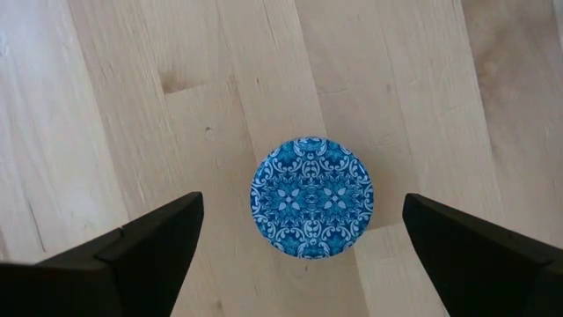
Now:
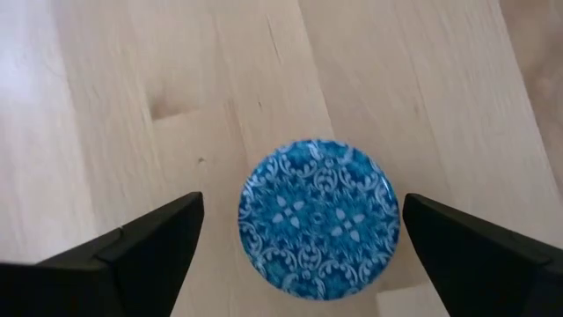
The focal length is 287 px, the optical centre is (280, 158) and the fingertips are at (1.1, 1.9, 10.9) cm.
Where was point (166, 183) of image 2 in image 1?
[179, 148]
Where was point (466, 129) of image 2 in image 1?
[428, 108]
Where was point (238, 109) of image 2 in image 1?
[239, 85]
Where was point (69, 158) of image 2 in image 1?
[90, 126]
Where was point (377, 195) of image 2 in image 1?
[351, 171]
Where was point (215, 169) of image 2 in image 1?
[220, 136]
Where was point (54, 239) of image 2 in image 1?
[83, 197]
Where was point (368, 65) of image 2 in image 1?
[351, 52]
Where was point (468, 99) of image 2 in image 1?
[431, 82]
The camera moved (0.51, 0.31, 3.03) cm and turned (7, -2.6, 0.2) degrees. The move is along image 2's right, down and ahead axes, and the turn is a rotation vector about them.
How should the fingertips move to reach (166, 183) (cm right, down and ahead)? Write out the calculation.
Same point in image 1: (179, 148)
Lens distortion: small
Corrected for the turn = (179, 148) rotated by (-7, 2.6, -0.2) degrees = (193, 183)
Parallax in x = 193 - 166 = 27 px
Pixels from centre = 193 - 280 = -87 px
Depth = (focal length * move right - pixels from centre * move ahead) / parallax = (287 * 0.51 - (-87) * 3.03) / 27 = (146.37 - (-263.61)) / 27 = 409.98 / 27 = 15.2 cm
Right of the camera = (x - centre x) * depth / focal length = (166 - 280) * 15.2 / 287 = -6.0 cm
Down from the camera = (y - centre y) * depth / focal length = (183 - 158) * 15.2 / 287 = 1.3 cm
From the fingertips = (right, down, depth) - fingertips = (-6.0, 1.3, 15.2) - (1.1, 1.9, 10.9) = (-7.1, -0.6, 4.3) cm
Between the fingers? no
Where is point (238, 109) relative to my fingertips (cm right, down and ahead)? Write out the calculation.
Same point in image 1: (239, 85)
Lens distortion: small
Corrected for the turn = (239, 85) rotated by (-7, 2.6, -0.2) degrees = (253, 122)
Parallax in x = 253 - 238 = 15 px
Pixels from centre = 253 - 280 = -27 px
Depth = (focal length * move right - pixels from centre * move ahead) / parallax = (287 * 0.51 - (-27) * 3.03) / 15 = (146.37 - (-81.81)) / 15 = 228.18 / 15 = 15.2 cm
Right of the camera = (x - centre x) * depth / focal length = (238 - 280) * 15.2 / 287 = -2.2 cm
Down from the camera = (y - centre y) * depth / focal length = (109 - 158) * 15.2 / 287 = -2.6 cm
From the fingertips = (right, down, depth) - fingertips = (-2.2, -2.6, 15.2) - (1.1, 1.9, 10.9) = (-3.3, -4.5, 4.3) cm
Between the fingers? no
